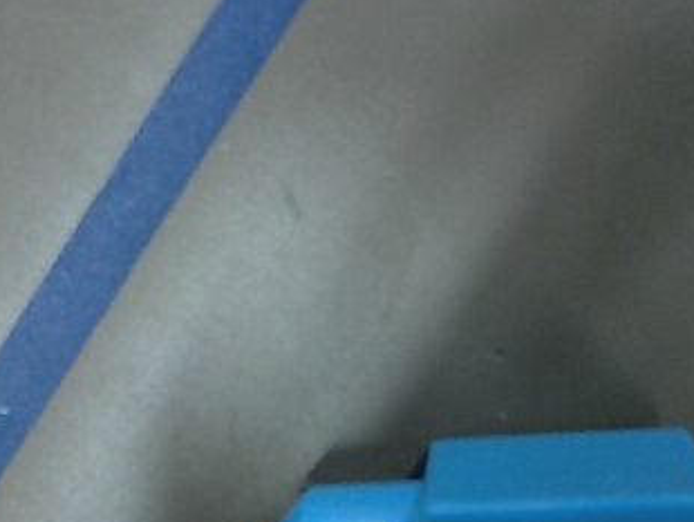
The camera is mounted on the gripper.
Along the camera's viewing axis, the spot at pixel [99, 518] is 157 mm out.
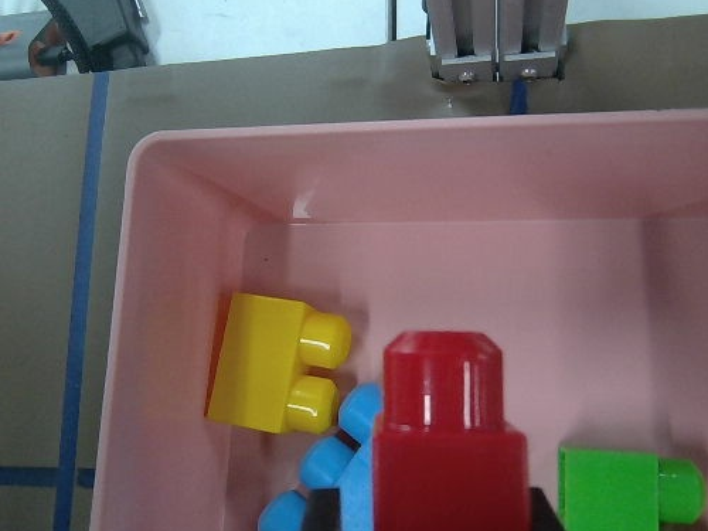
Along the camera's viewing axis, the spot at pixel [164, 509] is 285 mm out.
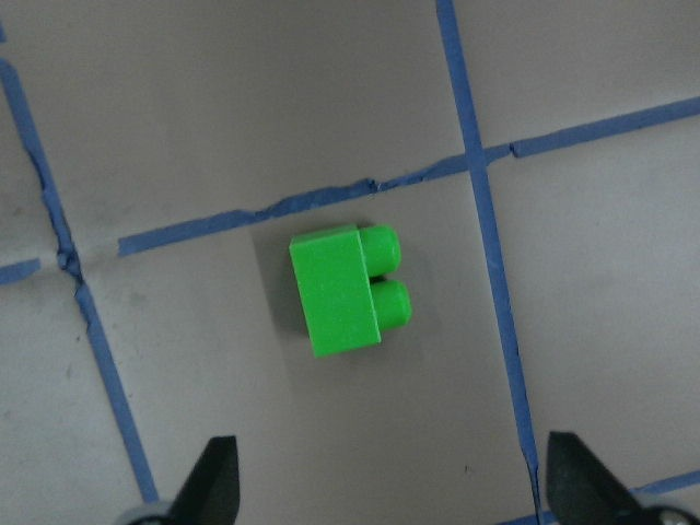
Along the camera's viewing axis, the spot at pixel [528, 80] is 288 mm out.
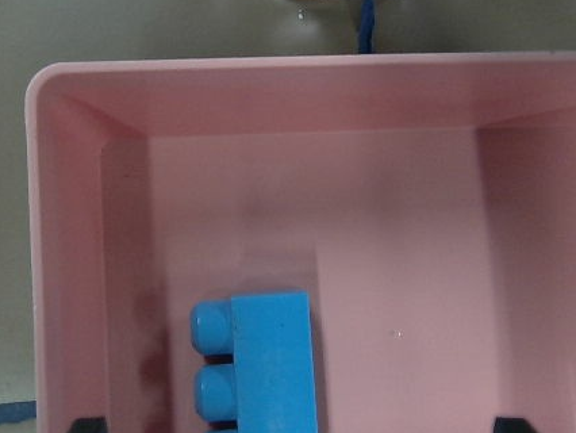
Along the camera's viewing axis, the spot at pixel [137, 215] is 325 mm out.
